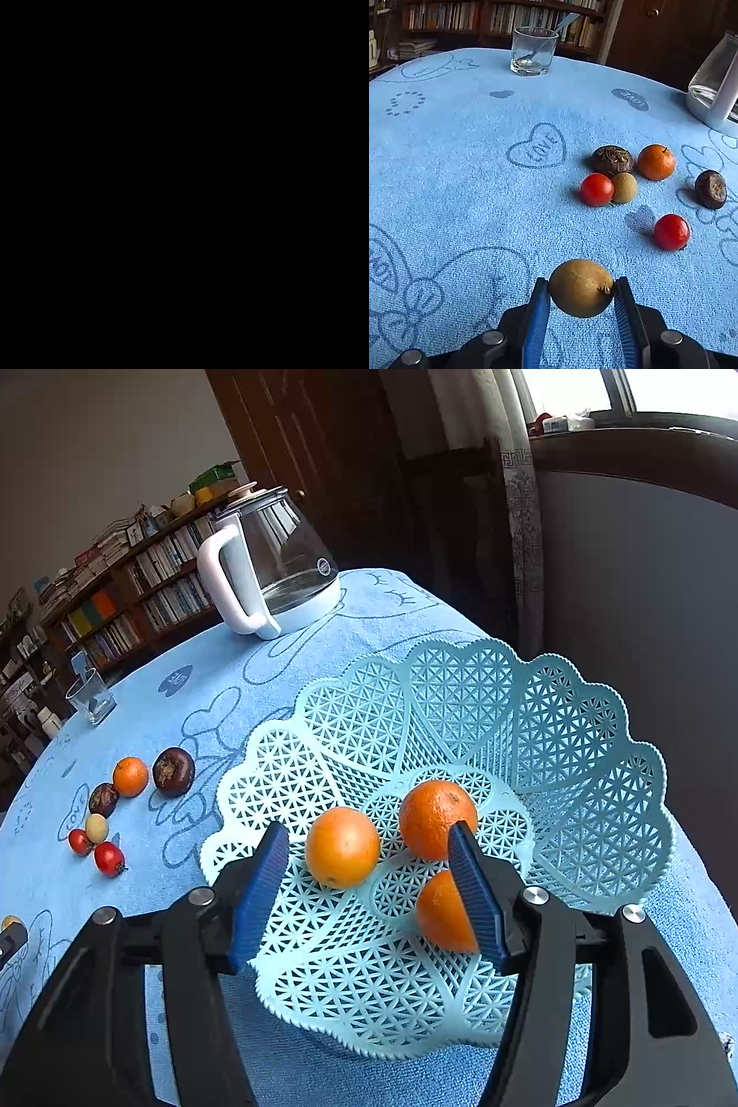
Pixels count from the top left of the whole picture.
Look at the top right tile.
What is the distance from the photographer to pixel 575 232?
207 mm

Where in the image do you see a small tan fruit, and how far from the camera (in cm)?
(624, 187), 23.2 cm

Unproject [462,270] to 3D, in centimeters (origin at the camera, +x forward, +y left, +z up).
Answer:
(16.5, 6.0, -5.4)

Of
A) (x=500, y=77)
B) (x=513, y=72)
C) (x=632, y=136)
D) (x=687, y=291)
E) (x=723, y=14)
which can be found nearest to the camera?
(x=687, y=291)

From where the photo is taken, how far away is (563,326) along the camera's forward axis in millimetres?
150

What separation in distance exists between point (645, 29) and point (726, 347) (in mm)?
1922

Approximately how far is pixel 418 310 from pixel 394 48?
246.8cm

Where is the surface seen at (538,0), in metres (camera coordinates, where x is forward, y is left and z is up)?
(1.513, 0.125, 1.211)

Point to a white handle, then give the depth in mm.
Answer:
(733, 85), 339 mm

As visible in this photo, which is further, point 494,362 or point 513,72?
point 513,72

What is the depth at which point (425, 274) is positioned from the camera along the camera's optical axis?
0.16 metres

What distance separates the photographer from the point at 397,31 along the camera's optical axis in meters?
1.78

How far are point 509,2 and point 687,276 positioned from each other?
1.95m

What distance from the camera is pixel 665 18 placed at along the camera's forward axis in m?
1.49

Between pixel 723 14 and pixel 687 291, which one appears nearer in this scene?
pixel 687 291

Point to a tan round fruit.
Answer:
(581, 287)

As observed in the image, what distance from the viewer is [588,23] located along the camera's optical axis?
5.008ft

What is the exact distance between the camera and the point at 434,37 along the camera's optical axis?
1.87 metres

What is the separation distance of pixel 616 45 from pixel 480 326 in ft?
6.39

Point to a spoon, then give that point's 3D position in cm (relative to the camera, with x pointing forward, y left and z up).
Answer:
(568, 20), at (37.2, -1.6, 25.4)

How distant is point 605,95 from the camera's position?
421 millimetres
